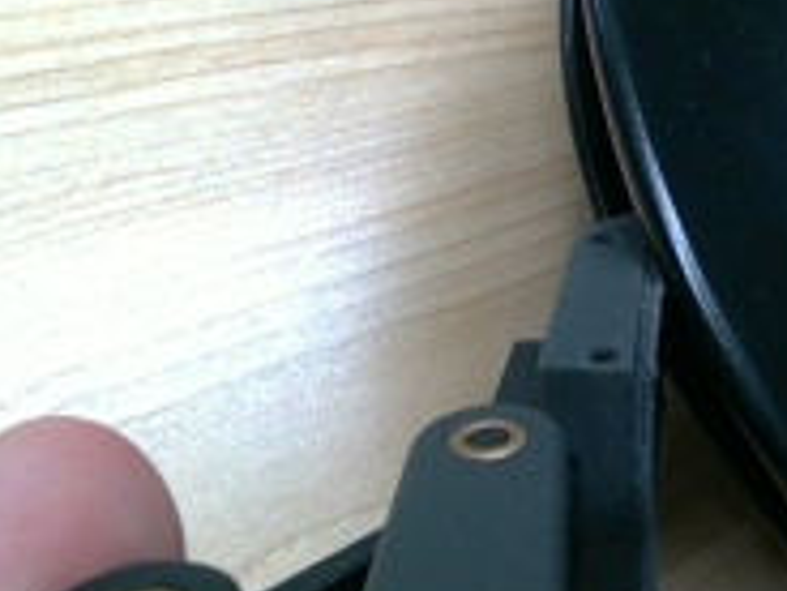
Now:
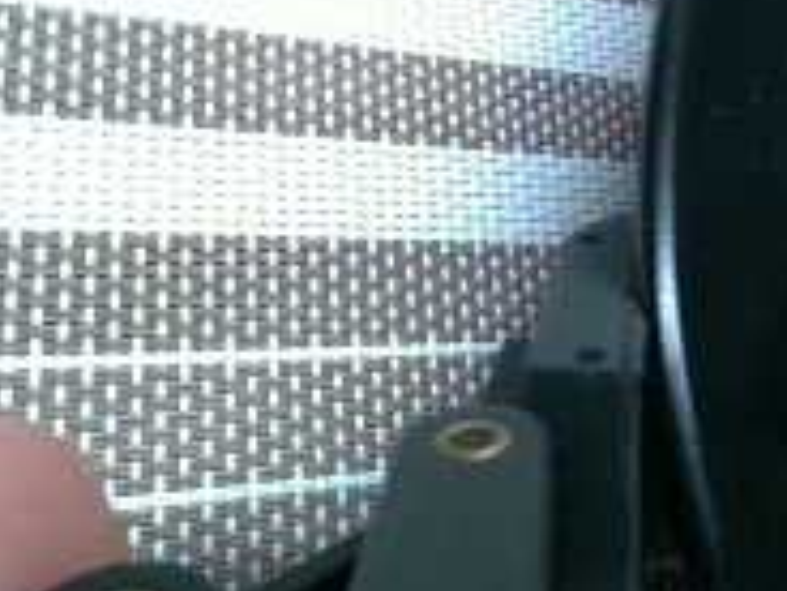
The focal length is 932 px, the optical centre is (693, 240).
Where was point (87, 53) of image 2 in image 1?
out of view
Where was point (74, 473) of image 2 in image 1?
on the gripper
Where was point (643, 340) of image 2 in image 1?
on the gripper
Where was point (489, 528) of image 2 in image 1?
on the gripper
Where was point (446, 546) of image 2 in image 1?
on the gripper
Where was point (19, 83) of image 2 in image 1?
out of view
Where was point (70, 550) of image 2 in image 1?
on the gripper
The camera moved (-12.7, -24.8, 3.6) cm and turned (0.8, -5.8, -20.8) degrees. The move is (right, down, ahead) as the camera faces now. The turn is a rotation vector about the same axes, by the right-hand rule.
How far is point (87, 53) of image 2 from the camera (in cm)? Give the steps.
Same point in image 1: out of view, so can't triangulate
Depth by eye ≈ 9.0 cm
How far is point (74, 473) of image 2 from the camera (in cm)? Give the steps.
Same point in image 1: it moves with the camera, so can't triangulate
Depth by eye ≈ 6.5 cm
